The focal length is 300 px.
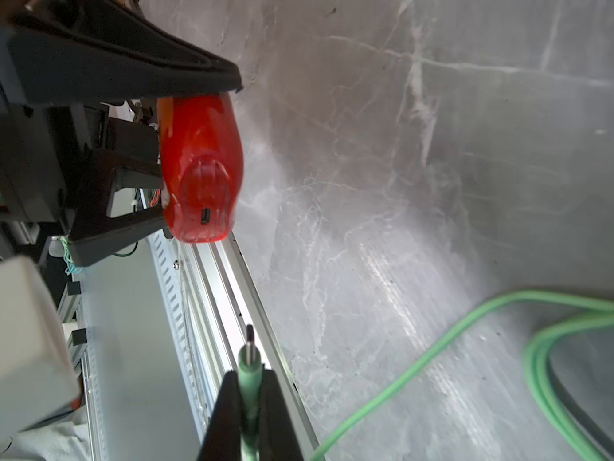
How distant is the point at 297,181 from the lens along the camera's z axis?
0.212m

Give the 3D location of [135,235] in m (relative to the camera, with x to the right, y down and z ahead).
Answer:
(-0.085, 0.002, 0.135)

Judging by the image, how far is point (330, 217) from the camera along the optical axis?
195mm

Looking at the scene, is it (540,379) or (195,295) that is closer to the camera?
(540,379)

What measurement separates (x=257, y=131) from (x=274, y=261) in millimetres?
98

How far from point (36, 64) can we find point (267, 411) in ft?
0.354

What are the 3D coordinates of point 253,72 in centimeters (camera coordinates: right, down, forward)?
(-4.5, -12.3, 23.9)

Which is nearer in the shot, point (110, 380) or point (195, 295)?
point (195, 295)

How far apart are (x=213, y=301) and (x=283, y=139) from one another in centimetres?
15.7

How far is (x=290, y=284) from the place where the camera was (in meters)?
0.217

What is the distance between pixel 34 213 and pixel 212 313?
0.196m

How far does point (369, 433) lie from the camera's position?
0.594 feet

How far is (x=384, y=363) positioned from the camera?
0.575 feet

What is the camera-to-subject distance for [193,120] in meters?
0.103

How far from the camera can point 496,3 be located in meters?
0.144

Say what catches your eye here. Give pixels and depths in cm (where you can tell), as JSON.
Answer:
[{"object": "cable", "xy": [411, 371]}, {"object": "green plug", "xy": [249, 358], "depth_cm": 8.2}]

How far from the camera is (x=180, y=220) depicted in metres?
0.108

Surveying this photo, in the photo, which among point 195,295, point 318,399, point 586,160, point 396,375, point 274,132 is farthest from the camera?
point 195,295
